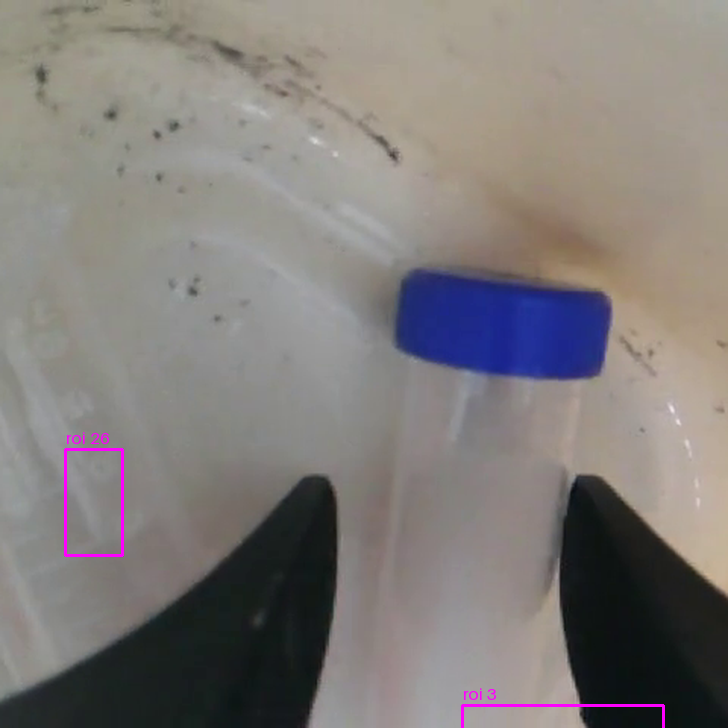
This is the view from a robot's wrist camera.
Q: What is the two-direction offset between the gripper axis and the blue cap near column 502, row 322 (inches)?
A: 0.3in to the right, then 1.4in up
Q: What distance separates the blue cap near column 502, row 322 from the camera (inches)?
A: about 4.2in
